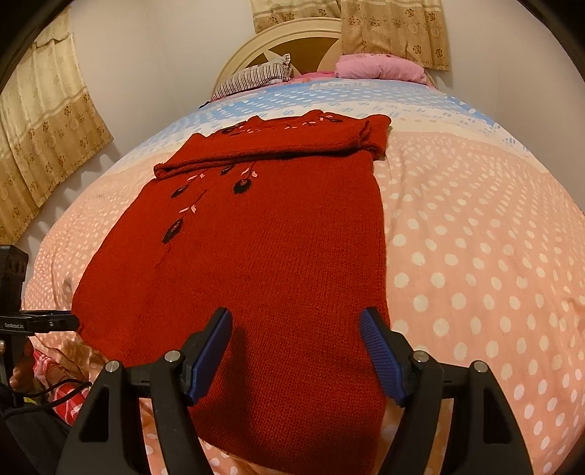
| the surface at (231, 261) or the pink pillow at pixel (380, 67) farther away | the pink pillow at pixel (380, 67) |
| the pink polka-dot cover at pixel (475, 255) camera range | 12 cm |
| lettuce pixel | not visible |
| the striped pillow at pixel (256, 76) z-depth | 127 cm |
